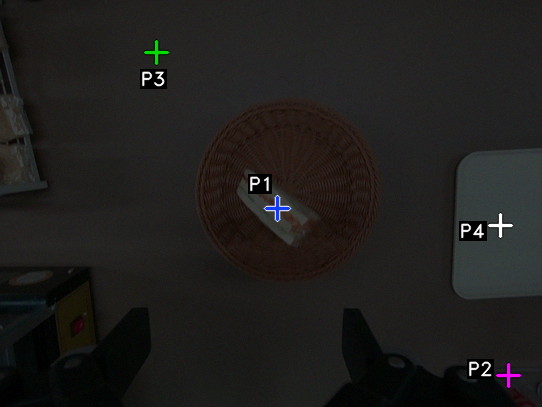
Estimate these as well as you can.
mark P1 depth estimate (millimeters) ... 477
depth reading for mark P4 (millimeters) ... 580
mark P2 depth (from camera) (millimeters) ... 621
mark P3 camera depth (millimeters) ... 537
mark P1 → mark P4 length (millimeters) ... 412
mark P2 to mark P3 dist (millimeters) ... 861
